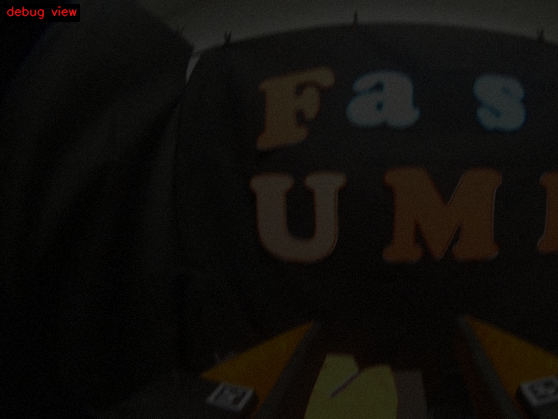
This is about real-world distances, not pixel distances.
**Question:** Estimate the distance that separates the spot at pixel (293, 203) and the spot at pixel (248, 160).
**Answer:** 24.8 centimeters

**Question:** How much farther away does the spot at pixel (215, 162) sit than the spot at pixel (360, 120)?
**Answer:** 17.6 centimeters

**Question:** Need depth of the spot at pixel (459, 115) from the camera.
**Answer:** 71.4 centimeters

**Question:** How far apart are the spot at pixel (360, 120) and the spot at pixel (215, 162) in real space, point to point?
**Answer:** 54.9 centimeters

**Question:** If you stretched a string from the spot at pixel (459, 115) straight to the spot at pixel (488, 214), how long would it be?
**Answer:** 39.7 centimeters

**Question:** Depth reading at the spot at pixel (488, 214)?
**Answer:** 67.0 centimeters

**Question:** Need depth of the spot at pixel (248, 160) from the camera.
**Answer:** 97.5 centimeters

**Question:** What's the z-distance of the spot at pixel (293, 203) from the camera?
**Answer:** 90.5 centimeters

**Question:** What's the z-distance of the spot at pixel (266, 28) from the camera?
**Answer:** 102.4 centimeters

